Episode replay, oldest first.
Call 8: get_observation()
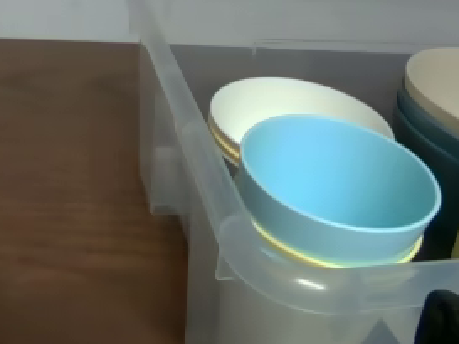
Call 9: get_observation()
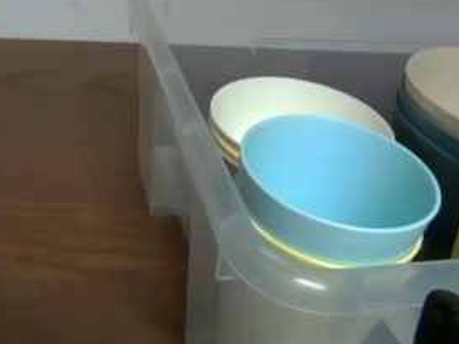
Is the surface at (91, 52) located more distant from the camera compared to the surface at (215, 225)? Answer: Yep.
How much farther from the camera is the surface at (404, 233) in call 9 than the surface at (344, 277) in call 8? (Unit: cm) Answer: 4.0
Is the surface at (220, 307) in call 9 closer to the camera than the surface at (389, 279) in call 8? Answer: Nope.
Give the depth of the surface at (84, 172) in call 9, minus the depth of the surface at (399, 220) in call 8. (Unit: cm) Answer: 16.7
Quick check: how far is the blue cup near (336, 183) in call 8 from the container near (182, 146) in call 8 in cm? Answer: 8.1
